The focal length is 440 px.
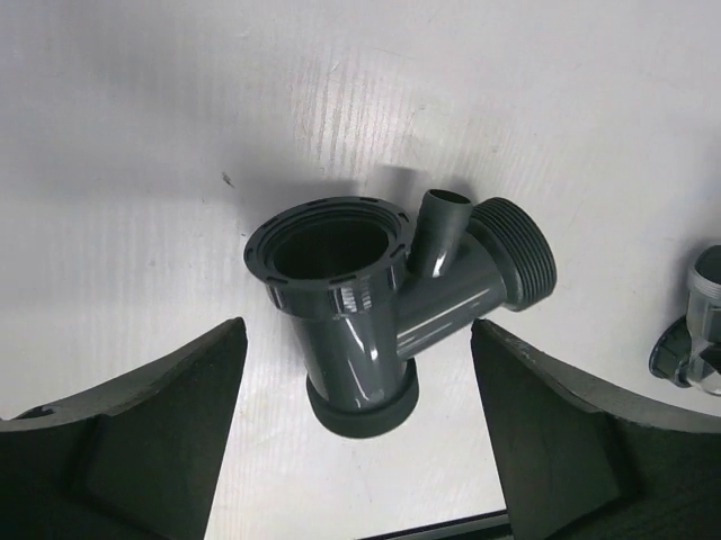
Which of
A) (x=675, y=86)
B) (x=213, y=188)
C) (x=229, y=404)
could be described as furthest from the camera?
(x=675, y=86)

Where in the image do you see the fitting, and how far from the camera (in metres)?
(377, 305), 0.174 metres

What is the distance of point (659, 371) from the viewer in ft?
1.219

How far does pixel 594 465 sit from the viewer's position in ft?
0.233

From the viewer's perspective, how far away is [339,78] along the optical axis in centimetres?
18.9

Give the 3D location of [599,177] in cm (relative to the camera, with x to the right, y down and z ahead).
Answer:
(14.3, -6.0, 26.0)

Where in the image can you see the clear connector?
(708,325)

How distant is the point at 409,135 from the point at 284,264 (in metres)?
0.089

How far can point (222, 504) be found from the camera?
0.285m

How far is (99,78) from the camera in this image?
16.3 cm

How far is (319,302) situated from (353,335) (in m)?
0.026

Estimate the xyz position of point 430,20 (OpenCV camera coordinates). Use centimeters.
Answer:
(3.1, -11.1, 19.0)

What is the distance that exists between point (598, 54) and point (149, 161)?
0.729 ft

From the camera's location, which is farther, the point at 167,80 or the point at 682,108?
the point at 682,108

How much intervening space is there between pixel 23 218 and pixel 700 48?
0.345 metres

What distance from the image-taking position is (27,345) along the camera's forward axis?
200 millimetres

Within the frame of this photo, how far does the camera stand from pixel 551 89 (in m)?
0.223

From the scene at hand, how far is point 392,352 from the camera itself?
198mm

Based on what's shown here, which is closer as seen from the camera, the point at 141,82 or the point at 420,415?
the point at 141,82
